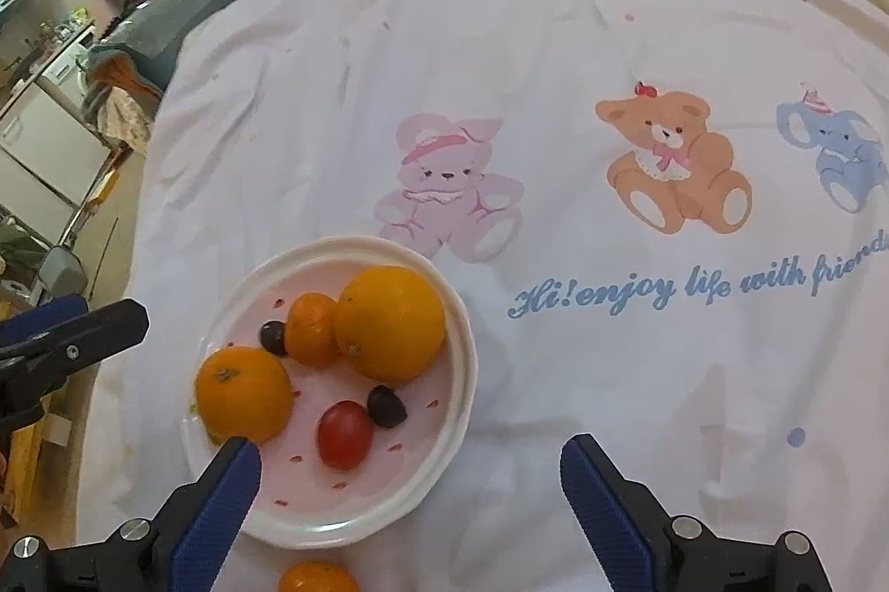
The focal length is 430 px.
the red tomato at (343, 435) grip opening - 30 mm
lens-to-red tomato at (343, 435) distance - 225 mm
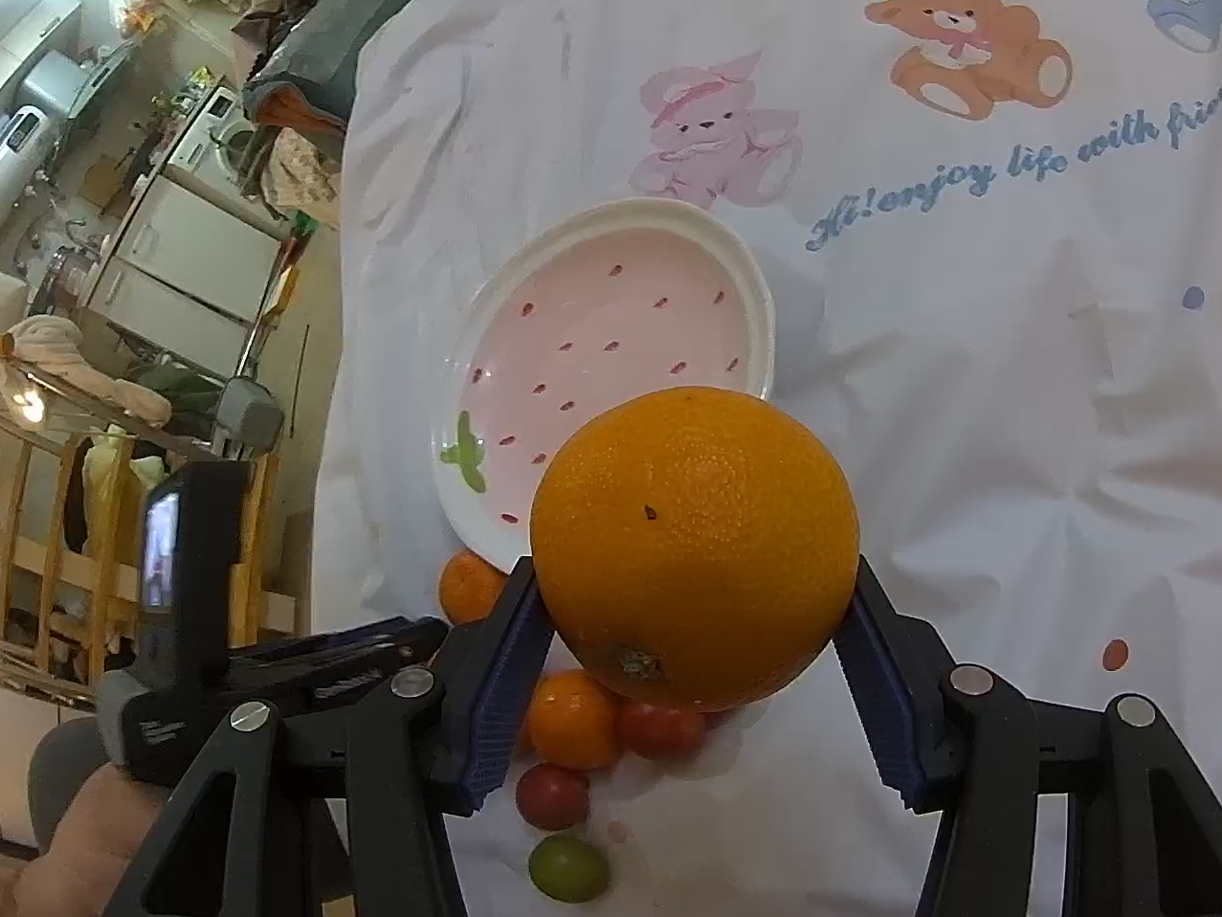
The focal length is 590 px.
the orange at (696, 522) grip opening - 59 mm
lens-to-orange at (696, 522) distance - 96 mm
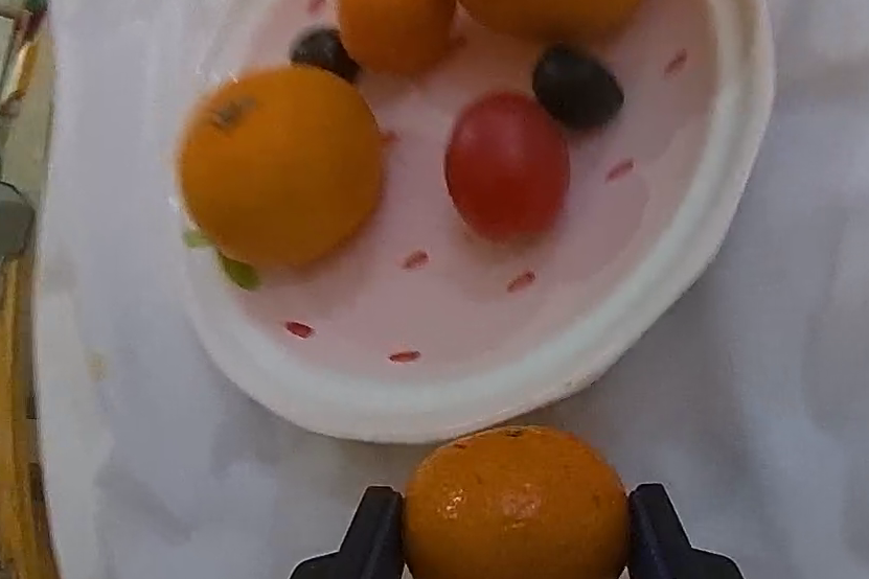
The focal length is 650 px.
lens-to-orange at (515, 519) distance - 104 mm
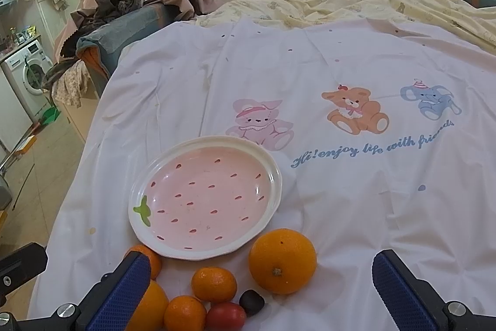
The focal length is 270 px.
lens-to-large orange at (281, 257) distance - 229 mm
